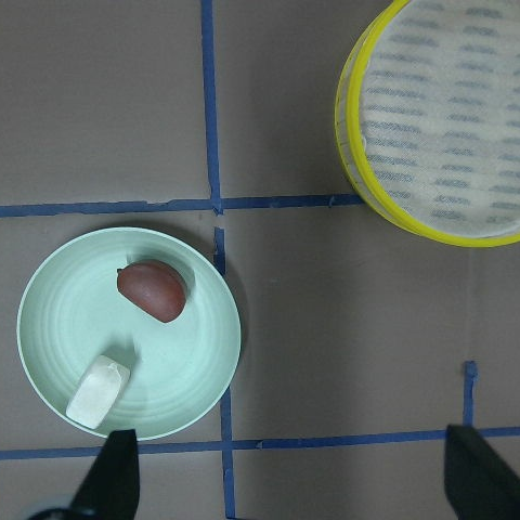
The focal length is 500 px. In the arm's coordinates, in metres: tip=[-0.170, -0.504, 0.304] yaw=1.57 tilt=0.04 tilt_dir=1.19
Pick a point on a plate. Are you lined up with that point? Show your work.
Plate: at (193, 359)
Going straight down, the gripper lands at: (253, 280)
Error right in the picture: about -0.060 m
Error up in the picture: about -0.075 m
Picture right, in the arm's axes = (cos(yaw), sin(yaw)) = (cos(1.57), sin(1.57)) = (0.001, 1.000)
Picture up, in the arm's axes = (-sin(yaw), cos(yaw)) = (-1.000, 0.001)
Move = error right * picture right + error up * picture up = -0.060 * (0.001, 1.000) + (-0.075) * (-1.000, 0.001) = (0.075, -0.060) m
New position = tip + move = (-0.170, -0.504) + (0.075, -0.060) = (-0.095, -0.564) m
Distance to move = sqrt(0.075^2 + (-0.060)^2) = 0.096 m
Lined up (within 0.02 m)? 0.096 >= 0.02, so no
